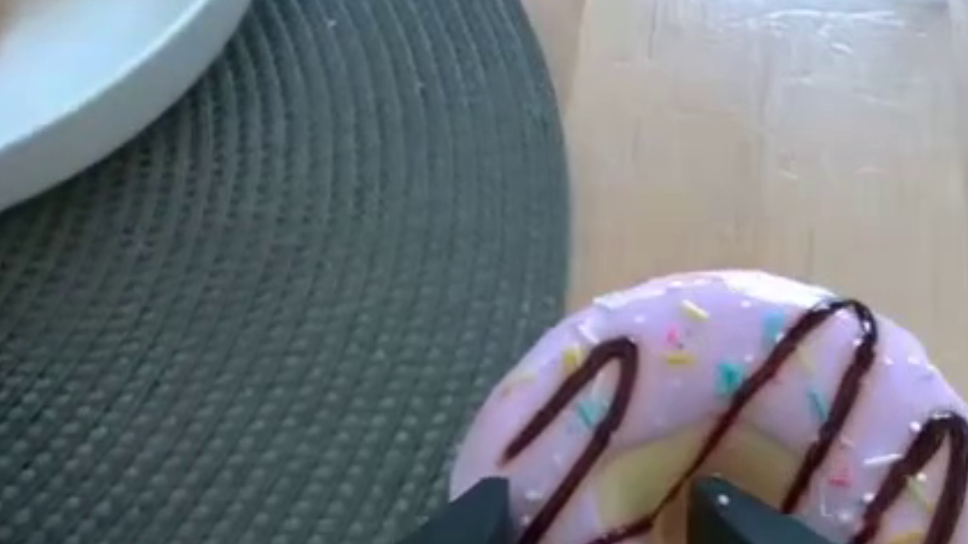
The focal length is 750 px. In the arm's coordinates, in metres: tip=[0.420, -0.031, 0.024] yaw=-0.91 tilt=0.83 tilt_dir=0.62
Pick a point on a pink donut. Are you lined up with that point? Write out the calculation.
Pink donut: pixel (768, 390)
Where the gripper would land if lowered vertically: (596, 515)
Gap right in the picture ≈ 0.022 m
Gap up in the picture ≈ 0.014 m
Picture right, in the arm's axes = (cos(yaw), sin(yaw)) = (cos(-0.91), sin(-0.91)) = (0.614, -0.790)
Picture up, in the arm's axes = (-sin(yaw), cos(yaw)) = (0.790, 0.614)
Move = gap right × picture right + gap up × picture up = 0.022 × (0.614, -0.790) + 0.014 × (0.790, 0.614) = (0.025, -0.009) m
Goal = tip + move = (0.420, -0.031) + (0.025, -0.009) = (0.445, -0.040) m
Distance to move = √(0.025² + (-0.009)²) = 0.027 m
Lined up (within 0.02 m)? 0.027 ≥ 0.02, so no
